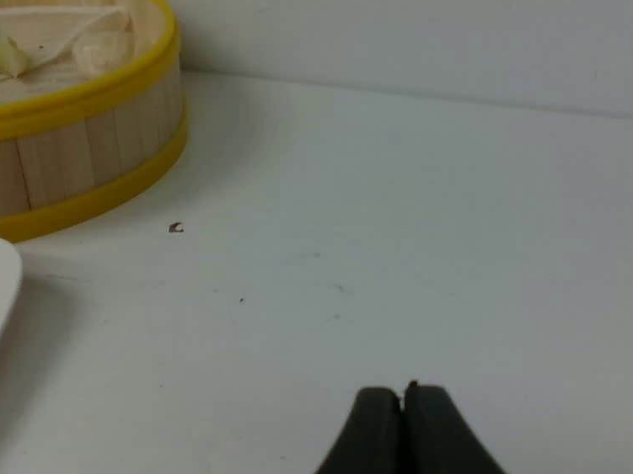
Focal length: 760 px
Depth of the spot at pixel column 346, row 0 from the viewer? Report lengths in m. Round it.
0.54
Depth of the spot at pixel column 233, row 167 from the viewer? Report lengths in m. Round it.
0.47
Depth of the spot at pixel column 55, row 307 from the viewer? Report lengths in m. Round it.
0.36
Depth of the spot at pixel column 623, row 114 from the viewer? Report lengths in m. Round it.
0.54
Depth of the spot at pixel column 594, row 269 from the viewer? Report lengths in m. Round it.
0.39
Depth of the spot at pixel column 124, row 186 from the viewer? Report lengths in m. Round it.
0.43
